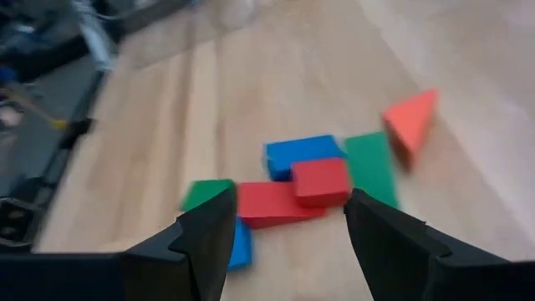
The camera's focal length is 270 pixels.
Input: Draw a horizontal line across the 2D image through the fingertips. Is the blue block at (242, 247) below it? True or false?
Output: True.
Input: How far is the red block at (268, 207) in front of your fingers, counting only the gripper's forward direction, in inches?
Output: 3.0 in.
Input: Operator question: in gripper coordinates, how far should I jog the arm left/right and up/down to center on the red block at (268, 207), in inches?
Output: Left: 0.4 in, down: 2.1 in.
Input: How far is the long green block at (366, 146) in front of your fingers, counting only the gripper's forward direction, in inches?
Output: 3.4 in.
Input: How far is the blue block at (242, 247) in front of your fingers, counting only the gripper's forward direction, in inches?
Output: 2.2 in.
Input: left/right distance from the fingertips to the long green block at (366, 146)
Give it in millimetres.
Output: Right: 59 mm.
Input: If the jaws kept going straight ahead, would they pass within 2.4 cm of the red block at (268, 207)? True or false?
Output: False.
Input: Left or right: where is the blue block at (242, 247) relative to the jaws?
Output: Left.
